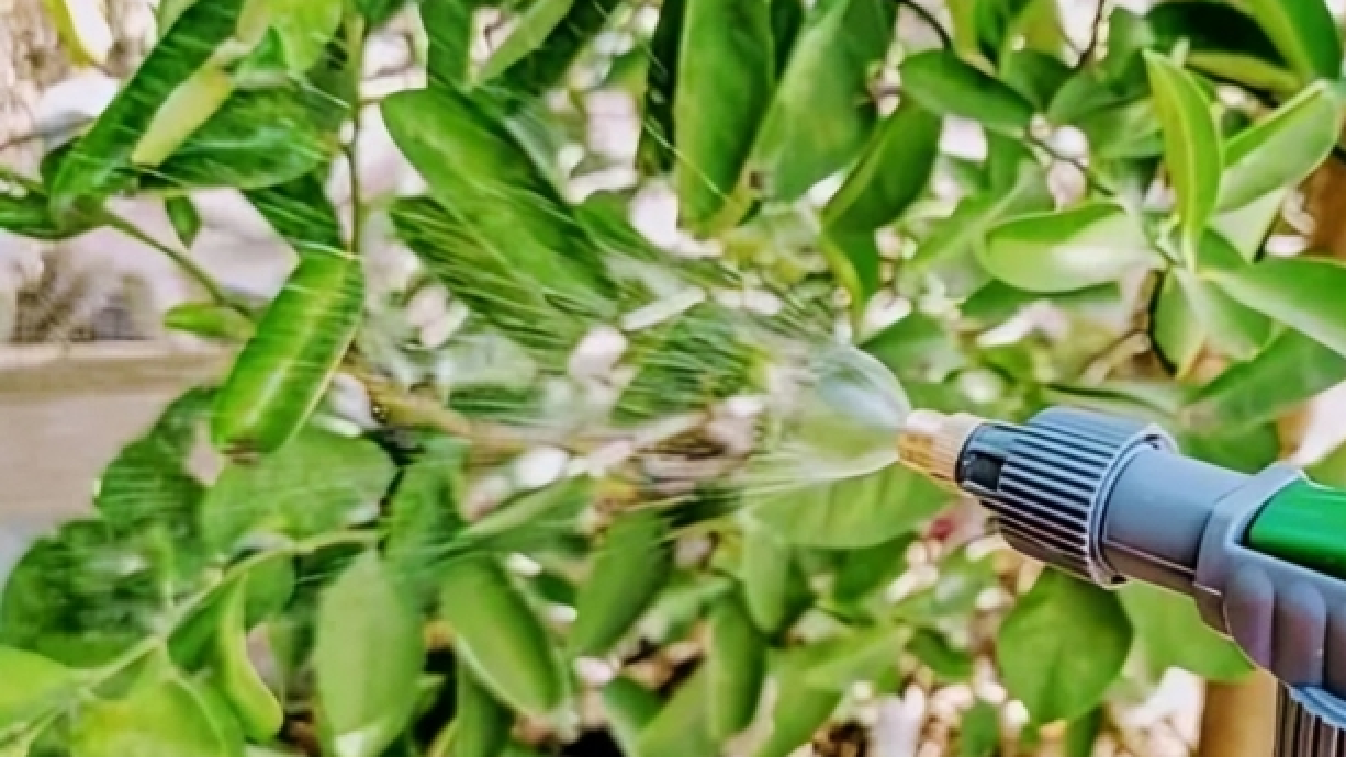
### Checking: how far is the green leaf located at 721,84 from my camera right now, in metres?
Estimated at 0.48 metres.

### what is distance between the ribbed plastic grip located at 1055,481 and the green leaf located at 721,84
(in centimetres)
The distance is about 13 centimetres.

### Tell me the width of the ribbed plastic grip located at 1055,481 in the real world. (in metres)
0.02 metres or so.

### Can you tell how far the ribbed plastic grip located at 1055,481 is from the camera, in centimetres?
Around 37 centimetres.

